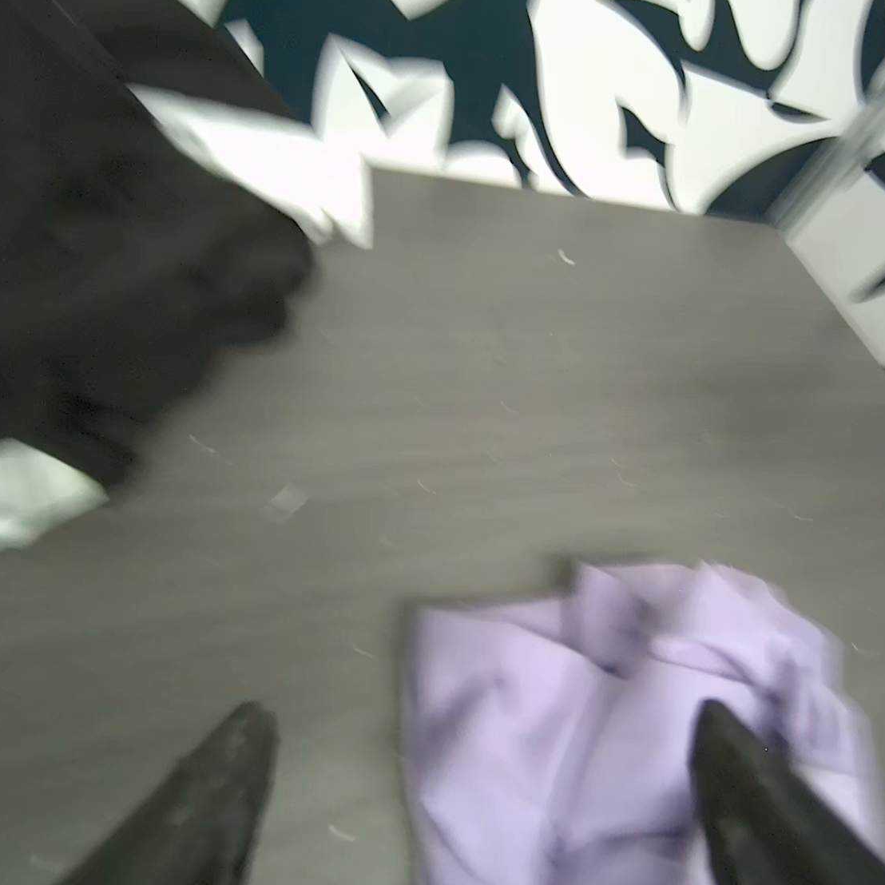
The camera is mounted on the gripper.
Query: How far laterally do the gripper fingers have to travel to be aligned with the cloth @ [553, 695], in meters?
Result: right: 0.041 m
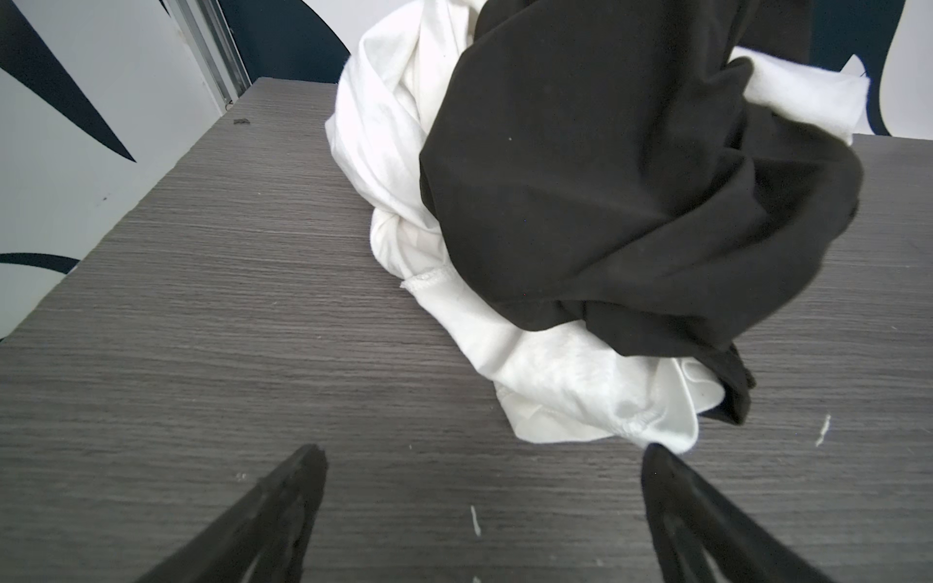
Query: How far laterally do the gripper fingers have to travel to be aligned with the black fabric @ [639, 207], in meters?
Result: right: 0.069 m
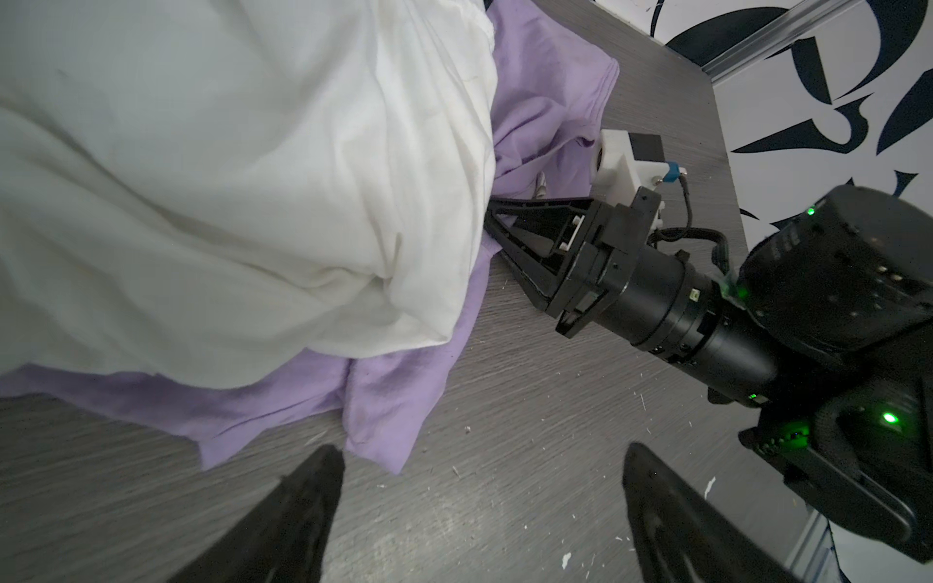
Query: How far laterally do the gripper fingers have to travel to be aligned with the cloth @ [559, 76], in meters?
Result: right: 0.077 m
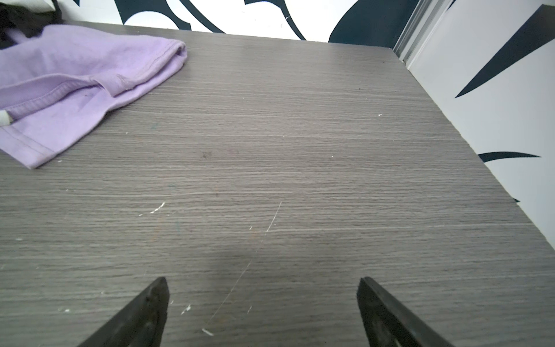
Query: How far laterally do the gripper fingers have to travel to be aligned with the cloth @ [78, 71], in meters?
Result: left: 0.204 m
